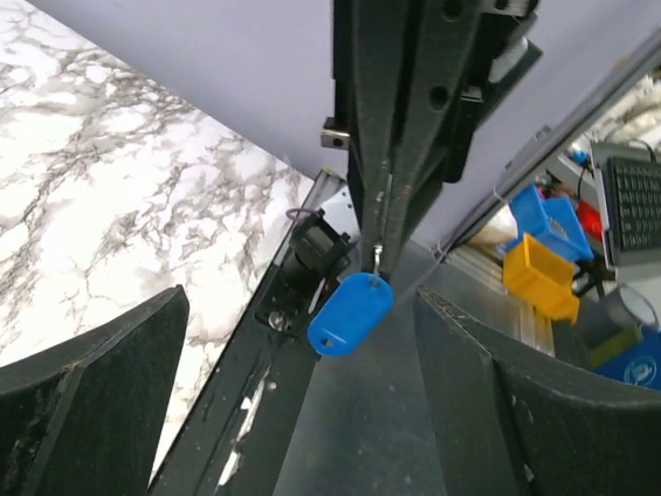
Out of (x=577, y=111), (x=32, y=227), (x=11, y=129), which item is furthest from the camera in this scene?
(x=577, y=111)

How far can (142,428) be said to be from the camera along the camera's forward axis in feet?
0.361

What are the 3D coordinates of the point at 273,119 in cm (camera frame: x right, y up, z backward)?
(-11.3, 25.1, -89.2)

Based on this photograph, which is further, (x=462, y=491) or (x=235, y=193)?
(x=235, y=193)

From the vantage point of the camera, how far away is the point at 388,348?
0.740 metres

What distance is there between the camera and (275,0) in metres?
0.751

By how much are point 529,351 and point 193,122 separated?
2.768 ft

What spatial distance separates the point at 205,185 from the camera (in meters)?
0.759

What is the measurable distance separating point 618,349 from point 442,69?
2675 millimetres

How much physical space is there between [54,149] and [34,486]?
2.334ft

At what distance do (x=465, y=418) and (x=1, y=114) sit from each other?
30.77 inches

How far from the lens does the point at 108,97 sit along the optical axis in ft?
2.533

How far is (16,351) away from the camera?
0.478m

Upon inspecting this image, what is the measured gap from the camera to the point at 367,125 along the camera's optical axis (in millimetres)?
191

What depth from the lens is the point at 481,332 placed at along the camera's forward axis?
0.343 ft

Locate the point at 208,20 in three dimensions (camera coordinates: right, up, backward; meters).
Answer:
(-0.217, 0.406, -0.800)

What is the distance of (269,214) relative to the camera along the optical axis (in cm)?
79.0

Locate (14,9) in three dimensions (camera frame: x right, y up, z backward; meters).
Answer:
(-0.566, 0.426, -0.791)

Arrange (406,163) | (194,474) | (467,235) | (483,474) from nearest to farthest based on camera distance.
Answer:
(483,474), (406,163), (194,474), (467,235)

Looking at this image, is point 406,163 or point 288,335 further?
point 288,335

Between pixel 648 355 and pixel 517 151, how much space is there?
1788 mm

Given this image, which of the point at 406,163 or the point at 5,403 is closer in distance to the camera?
the point at 5,403

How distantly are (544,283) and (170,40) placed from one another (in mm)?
890
